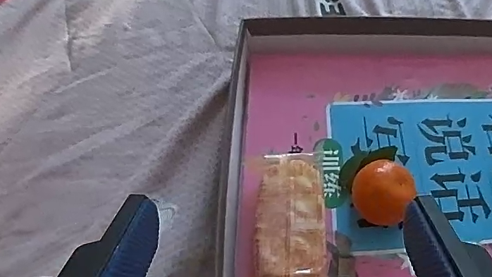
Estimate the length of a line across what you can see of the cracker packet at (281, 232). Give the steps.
True size ≈ 4.5 cm
Opposite edges: (251, 232), (333, 232)
Apparent size = 333 − 251 = 82 px
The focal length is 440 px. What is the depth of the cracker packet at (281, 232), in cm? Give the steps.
Depth = focal length × true size ÷ apparent size = 440 × 4.5 ÷ 82 = 24.1 cm
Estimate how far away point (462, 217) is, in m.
0.253
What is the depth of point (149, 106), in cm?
31.2
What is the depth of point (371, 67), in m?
0.337
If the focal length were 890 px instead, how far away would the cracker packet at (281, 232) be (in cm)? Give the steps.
Depth = focal length × true size ÷ apparent size = 890 × 4.5 ÷ 82 = 48.8 cm
